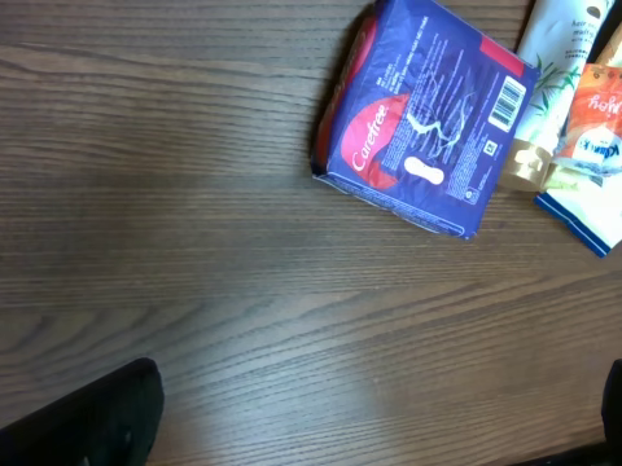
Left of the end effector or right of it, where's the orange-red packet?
right
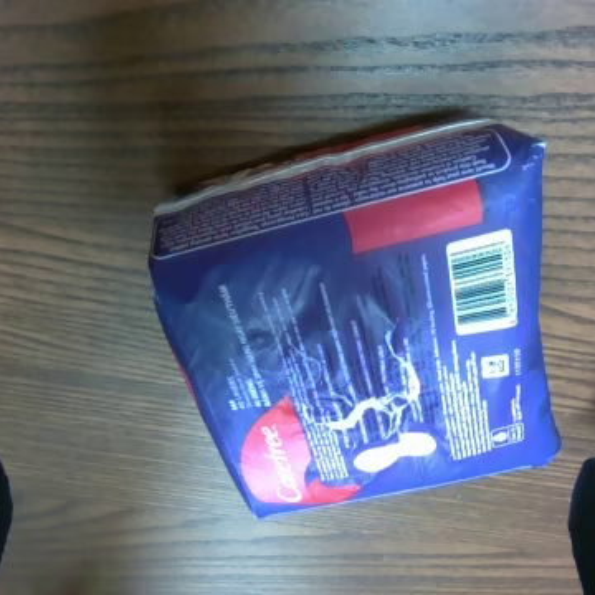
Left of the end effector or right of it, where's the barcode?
right
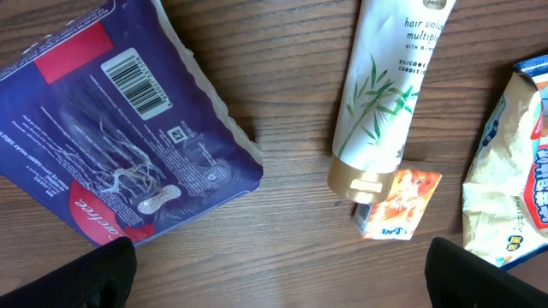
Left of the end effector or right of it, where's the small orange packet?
right
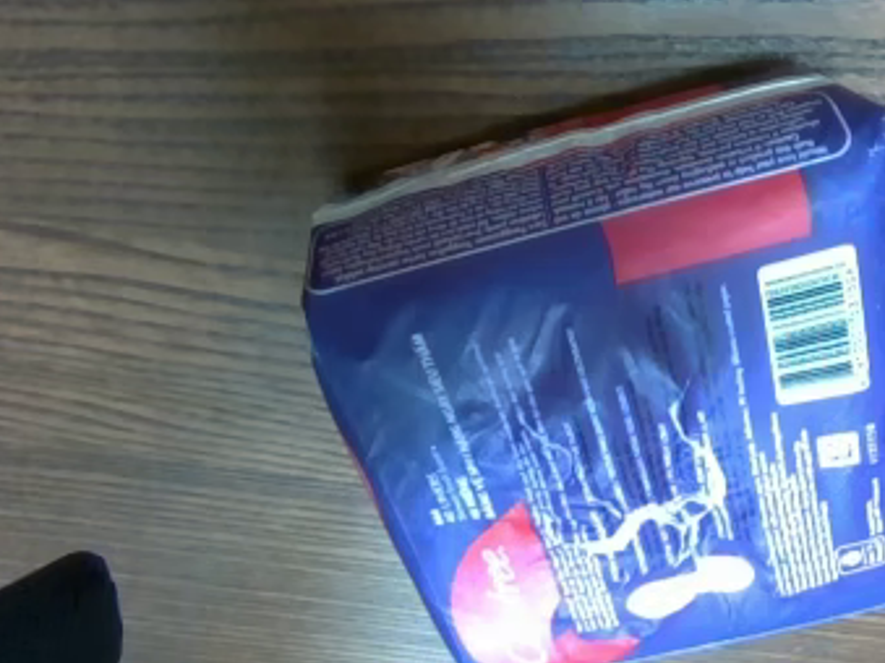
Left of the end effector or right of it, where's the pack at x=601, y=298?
right
